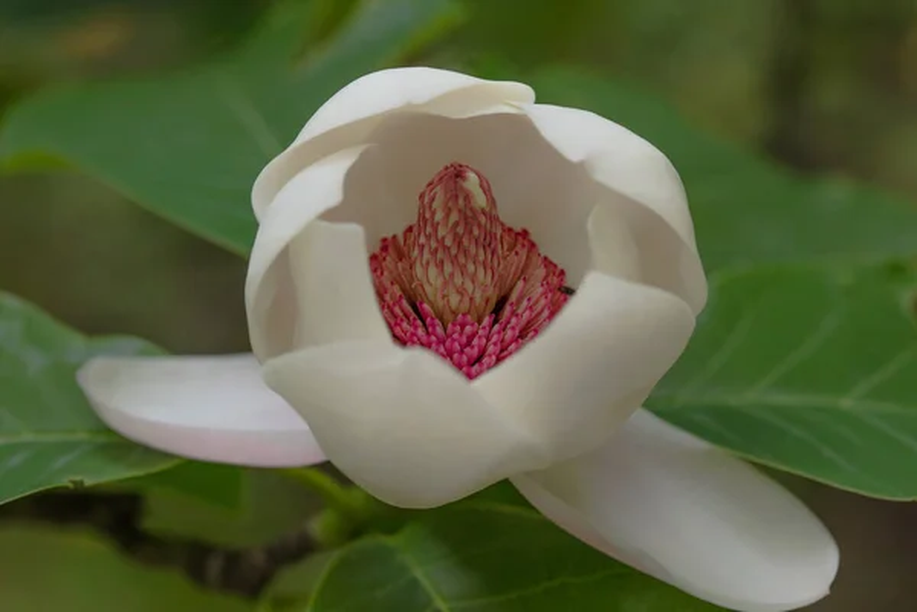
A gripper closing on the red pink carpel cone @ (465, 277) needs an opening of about 0.03 m.
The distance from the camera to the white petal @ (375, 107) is 0.28 m.
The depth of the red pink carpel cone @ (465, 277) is 0.30 m.
